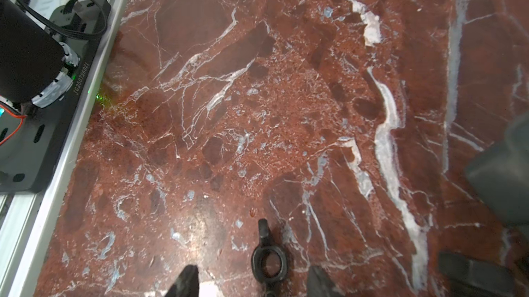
If you counted objects on each side of the photo's vertical midline, which side's count, right or left, would leave out the big black bolt at (474, 290)?
Answer: left
Leave the leftmost of the two items and take the other. Which one gets taken, the big black bolt at (474, 290) or the black wing nut at (268, 262)?
Answer: the big black bolt
